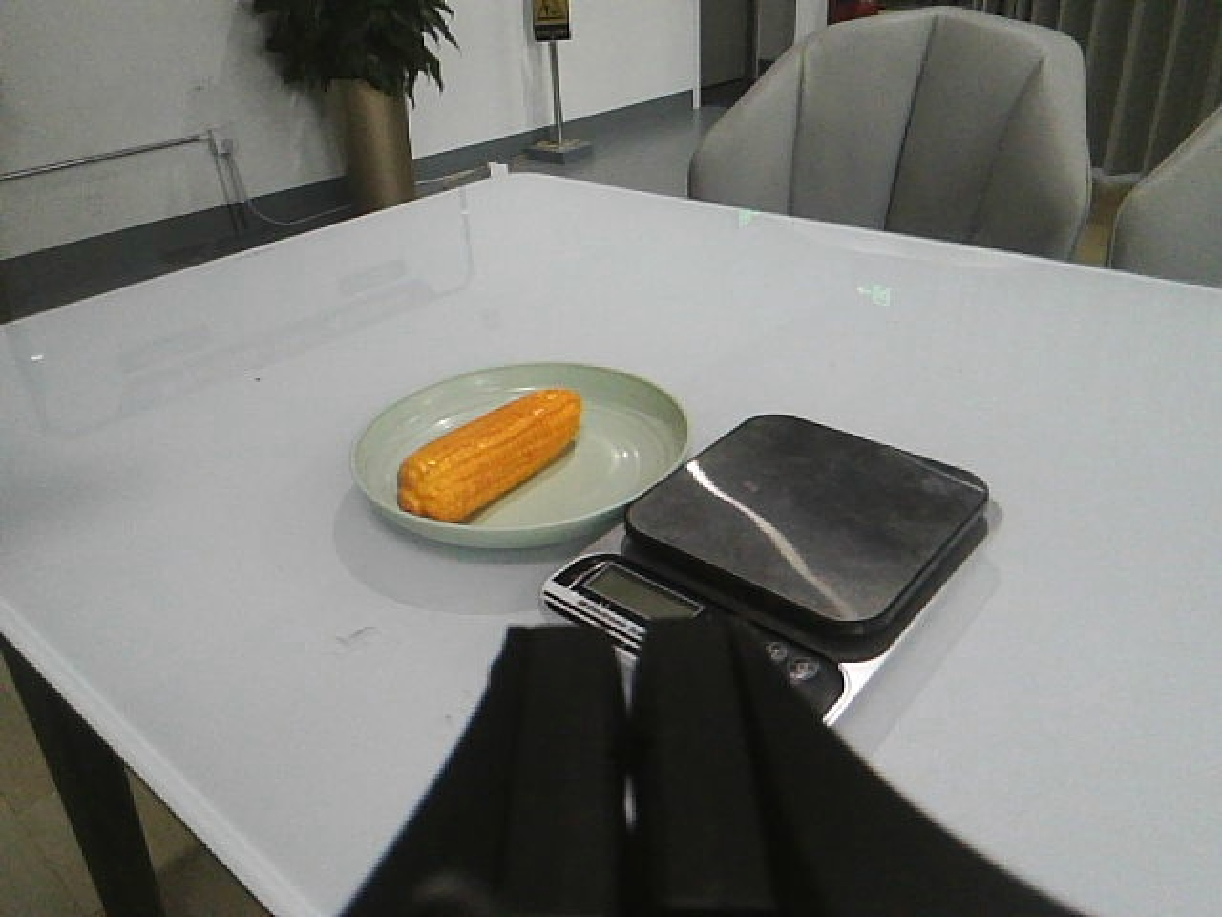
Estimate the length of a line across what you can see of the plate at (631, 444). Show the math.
True size ≈ 19.1 cm
Opposite edges: (352, 455), (682, 455)
Size in pixels = 682 - 352 = 330 px
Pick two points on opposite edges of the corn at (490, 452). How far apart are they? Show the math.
True size ≈ 4.3 cm
Opposite edges: (473, 421), (510, 488)
Size in pixels = √((510 - 473)² + (488 - 421)²) = 77 px
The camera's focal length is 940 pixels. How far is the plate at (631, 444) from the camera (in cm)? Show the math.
Depth = focal length · true size / size in pixels = 940 · 19.1 / 330 = 54.4 cm
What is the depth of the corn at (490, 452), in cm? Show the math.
Depth = focal length · true size / size in pixels = 940 · 4.3 / 77 = 52.5 cm
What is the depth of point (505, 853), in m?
0.076
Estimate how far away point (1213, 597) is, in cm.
44.1
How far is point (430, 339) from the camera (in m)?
0.759
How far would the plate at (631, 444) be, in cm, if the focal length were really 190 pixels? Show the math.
Depth = focal length · true size / size in pixels = 190 · 19.1 / 330 = 11.0 cm
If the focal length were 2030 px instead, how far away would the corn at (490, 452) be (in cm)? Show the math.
Depth = focal length · true size / size in pixels = 2030 · 4.3 / 77 = 113.4 cm
